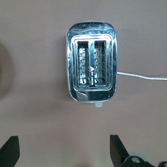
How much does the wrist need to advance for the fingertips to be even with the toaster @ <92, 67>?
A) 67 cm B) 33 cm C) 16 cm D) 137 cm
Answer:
B
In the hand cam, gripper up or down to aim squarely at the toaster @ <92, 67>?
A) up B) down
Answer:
A
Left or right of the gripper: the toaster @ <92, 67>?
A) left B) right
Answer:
B
